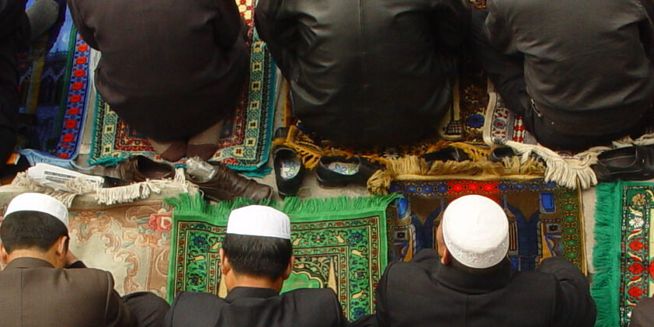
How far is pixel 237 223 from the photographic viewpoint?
3681 mm

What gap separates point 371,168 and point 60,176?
3.39ft

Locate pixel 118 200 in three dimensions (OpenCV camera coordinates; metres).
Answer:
(-0.69, 0.12, 4.36)

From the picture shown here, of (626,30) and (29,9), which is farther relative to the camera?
(29,9)

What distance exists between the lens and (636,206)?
164 inches

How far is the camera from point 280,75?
462 centimetres

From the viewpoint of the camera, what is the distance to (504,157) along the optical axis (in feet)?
14.1

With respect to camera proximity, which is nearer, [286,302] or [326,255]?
[286,302]

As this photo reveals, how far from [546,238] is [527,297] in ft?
2.28

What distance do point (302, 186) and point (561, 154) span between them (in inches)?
35.3

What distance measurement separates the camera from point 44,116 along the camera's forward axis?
4.68m

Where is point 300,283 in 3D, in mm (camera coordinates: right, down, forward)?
(-81, 393, 4205)

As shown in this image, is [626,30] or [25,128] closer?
[626,30]

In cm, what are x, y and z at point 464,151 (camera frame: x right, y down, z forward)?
(47, -4, 433)

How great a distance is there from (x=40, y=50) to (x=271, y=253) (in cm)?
164

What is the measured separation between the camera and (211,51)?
4.26 metres

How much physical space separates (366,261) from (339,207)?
8.2 inches

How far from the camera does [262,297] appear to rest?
3.59 m

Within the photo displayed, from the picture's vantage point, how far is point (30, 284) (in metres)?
3.71

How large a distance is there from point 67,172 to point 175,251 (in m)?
0.47

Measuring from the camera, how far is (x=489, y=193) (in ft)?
13.9
